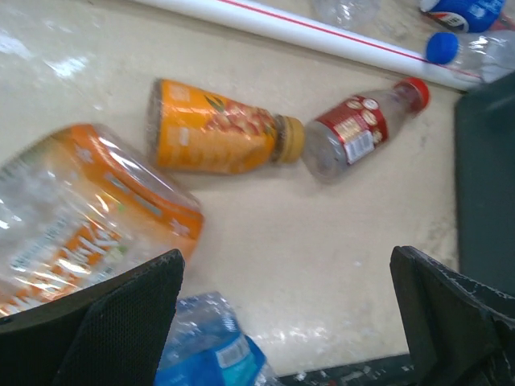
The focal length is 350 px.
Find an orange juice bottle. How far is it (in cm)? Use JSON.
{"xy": [214, 134], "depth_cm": 23.7}
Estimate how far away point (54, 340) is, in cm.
6.9
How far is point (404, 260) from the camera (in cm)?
13.2
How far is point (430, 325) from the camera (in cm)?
10.6
